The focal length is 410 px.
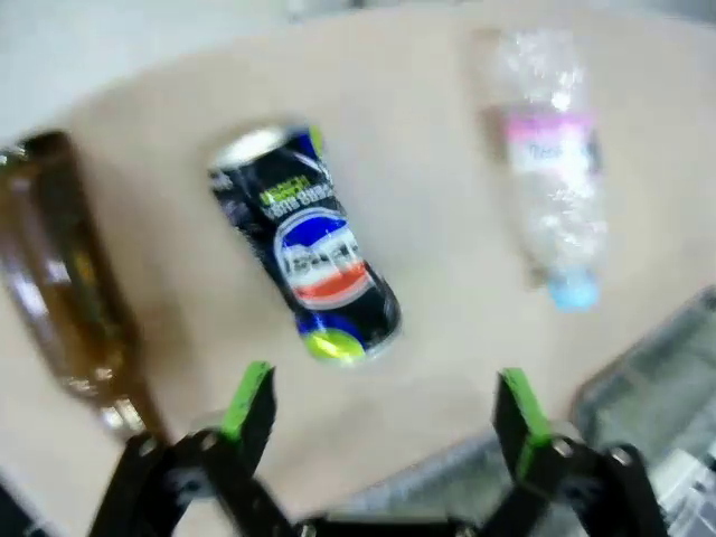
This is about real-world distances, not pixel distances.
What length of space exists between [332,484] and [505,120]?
27.7cm

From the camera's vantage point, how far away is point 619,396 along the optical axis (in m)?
0.298

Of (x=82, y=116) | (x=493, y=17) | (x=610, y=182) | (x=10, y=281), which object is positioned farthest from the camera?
(x=610, y=182)

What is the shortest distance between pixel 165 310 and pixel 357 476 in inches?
7.18

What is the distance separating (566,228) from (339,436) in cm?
19.6

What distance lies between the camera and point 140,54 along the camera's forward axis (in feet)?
0.544

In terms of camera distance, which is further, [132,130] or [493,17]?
[493,17]

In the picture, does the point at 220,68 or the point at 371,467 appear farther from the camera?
the point at 371,467

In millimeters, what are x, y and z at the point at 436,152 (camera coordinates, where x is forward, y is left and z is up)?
(220, -45, 69)

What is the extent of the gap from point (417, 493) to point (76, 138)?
0.323 metres

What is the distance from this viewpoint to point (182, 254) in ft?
0.644

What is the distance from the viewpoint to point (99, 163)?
17.0 centimetres

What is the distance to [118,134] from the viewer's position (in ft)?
0.555

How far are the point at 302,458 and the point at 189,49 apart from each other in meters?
0.257

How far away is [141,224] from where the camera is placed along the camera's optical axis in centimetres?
18.5

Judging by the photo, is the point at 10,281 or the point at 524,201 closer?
the point at 10,281

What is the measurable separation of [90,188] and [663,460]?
422mm

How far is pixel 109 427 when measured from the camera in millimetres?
169

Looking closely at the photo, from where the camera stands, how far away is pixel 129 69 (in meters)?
0.164

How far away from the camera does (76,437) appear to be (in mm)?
205

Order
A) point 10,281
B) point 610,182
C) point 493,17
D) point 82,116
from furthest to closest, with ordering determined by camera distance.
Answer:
point 610,182
point 493,17
point 82,116
point 10,281

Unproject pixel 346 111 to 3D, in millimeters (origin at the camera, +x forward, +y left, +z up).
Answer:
(199, 6, 85)

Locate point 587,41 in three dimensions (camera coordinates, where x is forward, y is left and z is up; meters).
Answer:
(0.225, -0.166, 0.168)
